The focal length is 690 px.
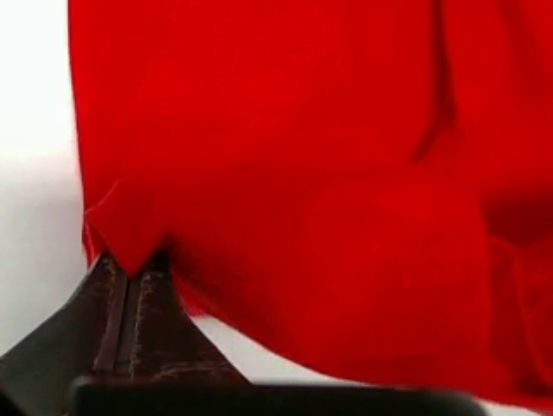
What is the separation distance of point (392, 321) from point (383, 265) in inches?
0.66

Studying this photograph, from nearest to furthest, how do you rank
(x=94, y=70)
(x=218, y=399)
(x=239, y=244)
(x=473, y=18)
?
(x=218, y=399) → (x=239, y=244) → (x=94, y=70) → (x=473, y=18)

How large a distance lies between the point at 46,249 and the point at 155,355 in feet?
0.591

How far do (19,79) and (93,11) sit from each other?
0.037 m

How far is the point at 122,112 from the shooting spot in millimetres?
241

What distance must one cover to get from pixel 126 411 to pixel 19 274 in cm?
23.4

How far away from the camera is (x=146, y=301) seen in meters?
0.110

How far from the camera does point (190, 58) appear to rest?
243 millimetres

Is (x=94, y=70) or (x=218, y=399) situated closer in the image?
(x=218, y=399)

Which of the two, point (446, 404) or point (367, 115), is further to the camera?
point (367, 115)

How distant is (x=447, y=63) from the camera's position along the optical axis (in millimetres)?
266

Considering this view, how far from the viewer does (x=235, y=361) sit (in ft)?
0.902

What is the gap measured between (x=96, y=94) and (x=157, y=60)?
2.5 cm

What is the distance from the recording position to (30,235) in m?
0.250

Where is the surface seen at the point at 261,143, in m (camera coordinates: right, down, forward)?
(-0.006, -0.023, 0.251)

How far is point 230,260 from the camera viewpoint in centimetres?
17.3

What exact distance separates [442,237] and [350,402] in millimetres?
167

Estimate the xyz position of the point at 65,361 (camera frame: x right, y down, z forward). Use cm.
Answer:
(-2.7, 2.0, 8.4)

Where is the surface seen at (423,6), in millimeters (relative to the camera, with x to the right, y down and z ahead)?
(53, -74, 262)

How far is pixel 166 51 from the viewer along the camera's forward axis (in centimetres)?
24.1

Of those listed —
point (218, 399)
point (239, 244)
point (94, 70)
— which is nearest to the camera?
point (218, 399)

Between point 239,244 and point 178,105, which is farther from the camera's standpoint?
point 178,105

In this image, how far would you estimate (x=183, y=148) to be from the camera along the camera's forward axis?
0.247m
